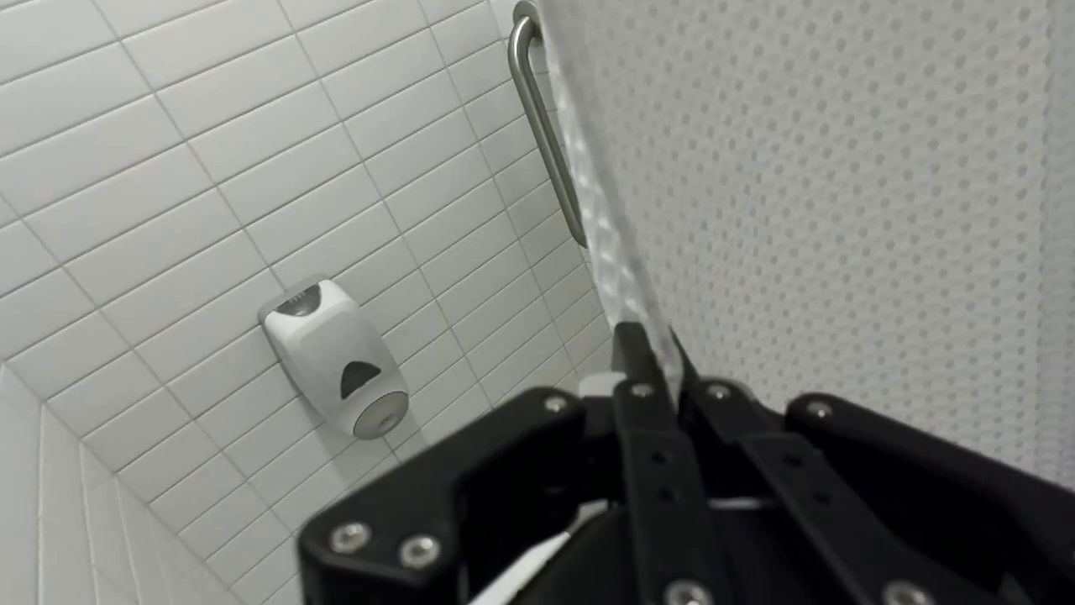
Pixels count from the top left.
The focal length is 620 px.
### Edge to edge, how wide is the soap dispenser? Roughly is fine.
0.16 m

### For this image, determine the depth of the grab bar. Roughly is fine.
1.20 m

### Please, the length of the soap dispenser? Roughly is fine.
0.31 m

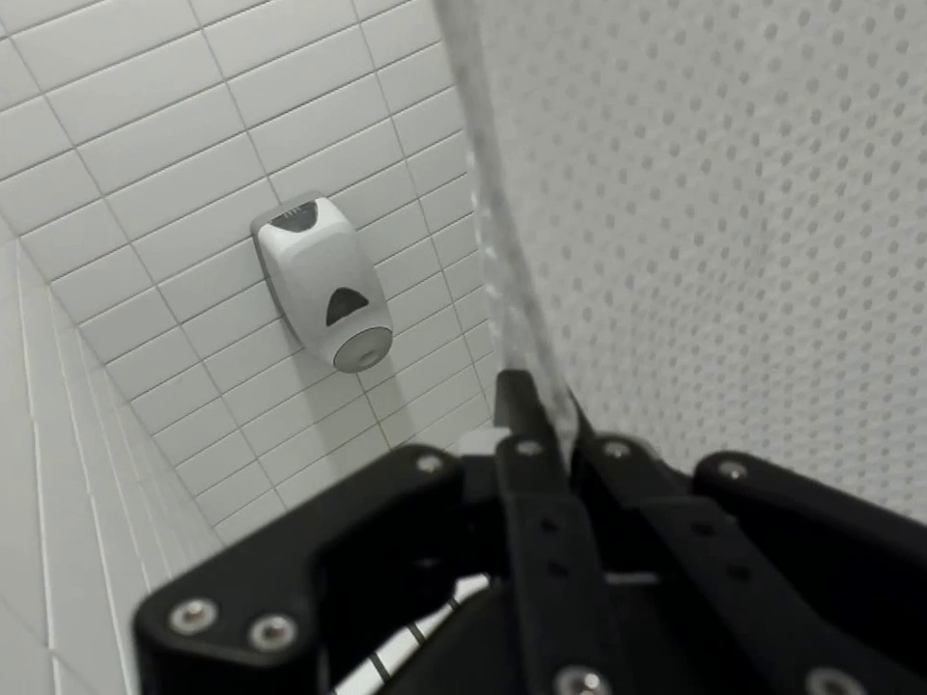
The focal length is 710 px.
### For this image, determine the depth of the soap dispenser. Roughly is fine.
1.12 m

